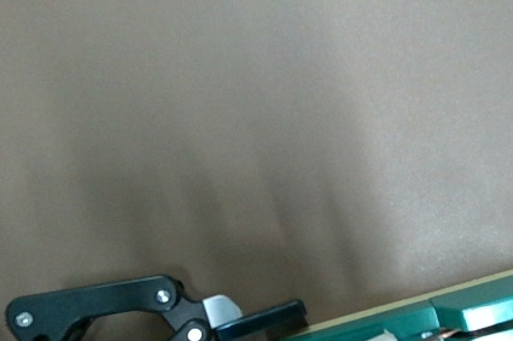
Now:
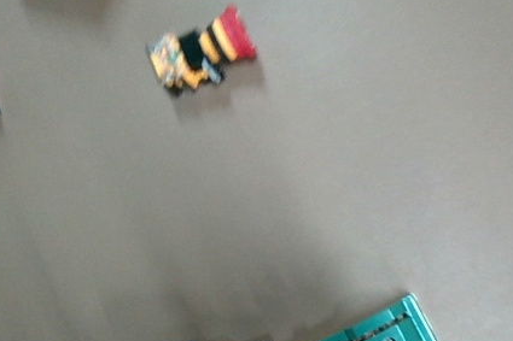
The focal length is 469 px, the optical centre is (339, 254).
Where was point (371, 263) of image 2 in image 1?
[485, 200]
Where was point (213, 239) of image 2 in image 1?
[227, 105]
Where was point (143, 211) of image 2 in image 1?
[115, 33]
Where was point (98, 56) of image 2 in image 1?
out of view
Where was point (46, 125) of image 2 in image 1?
out of view
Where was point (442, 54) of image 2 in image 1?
out of view
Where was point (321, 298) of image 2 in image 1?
[392, 240]
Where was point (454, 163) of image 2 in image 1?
out of view
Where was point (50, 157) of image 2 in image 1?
out of view
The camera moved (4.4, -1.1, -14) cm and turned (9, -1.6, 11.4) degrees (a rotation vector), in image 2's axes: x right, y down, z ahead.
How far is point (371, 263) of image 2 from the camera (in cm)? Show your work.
In image 1: (485, 200)
Lens distortion: small
With the camera's turn undone = (485, 200) rotated by (-9, 1.6, -11.4) degrees = (492, 244)
Parallax in x = 492 - 371 = 121 px
Pixels from centre = 492 - 339 = 153 px
Depth = (focal length · move right - pixels from centre · move ahead) / parallax = (469 · 4.4 - 153 · (-14)) / 121 = (2063.6 - (-2142)) / 121 = 4205.6 / 121 = 34.8 cm
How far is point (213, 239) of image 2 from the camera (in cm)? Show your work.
In image 1: (227, 105)
Lens distortion: small
With the camera's turn undone = (227, 105) rotated by (-9, 1.6, -11.4) degrees = (225, 206)
Parallax in y = 206 - 239 = -33 px
Pixels from centre = 206 - 254 = -48 px
Depth = (focal length · move down - pixels from centre · move ahead) / parallax = (469 · (-1.1) - (-48) · (-14)) / (-33) = (-515.9 - 672) / (-33) = -1187.9 / (-33) = 36.0 cm
